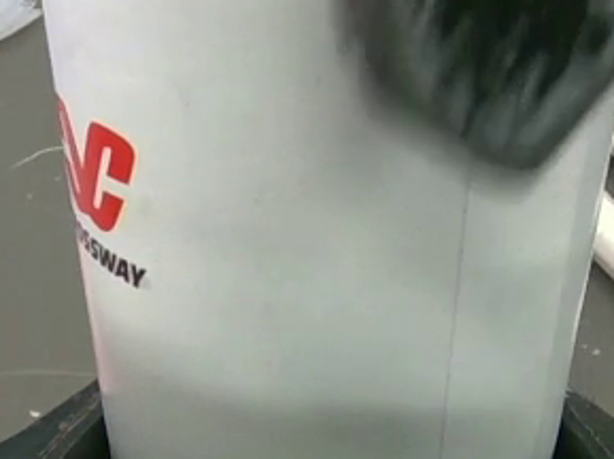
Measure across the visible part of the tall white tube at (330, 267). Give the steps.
True size ~ 5.5 cm
Edge pixels: (89, 303), (592, 229)
Size in pixels = sqrt((592 - 89)**2 + (303 - 229)**2) = 508 px
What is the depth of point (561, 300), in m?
0.088
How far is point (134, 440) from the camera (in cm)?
9.8
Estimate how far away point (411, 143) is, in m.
0.070
